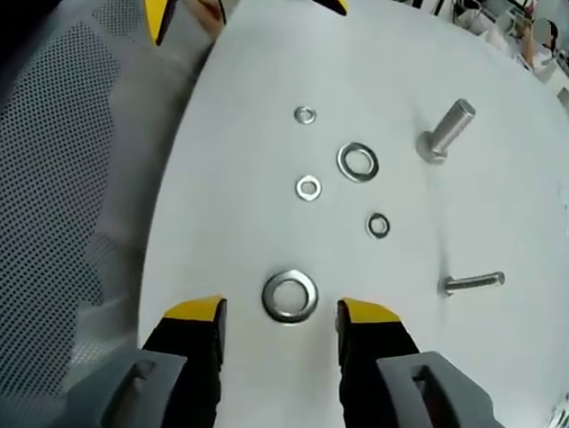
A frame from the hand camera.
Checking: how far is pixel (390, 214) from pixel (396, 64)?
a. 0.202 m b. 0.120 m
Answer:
a
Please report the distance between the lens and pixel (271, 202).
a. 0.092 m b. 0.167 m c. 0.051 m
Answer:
b
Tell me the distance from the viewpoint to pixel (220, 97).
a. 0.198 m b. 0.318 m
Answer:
a
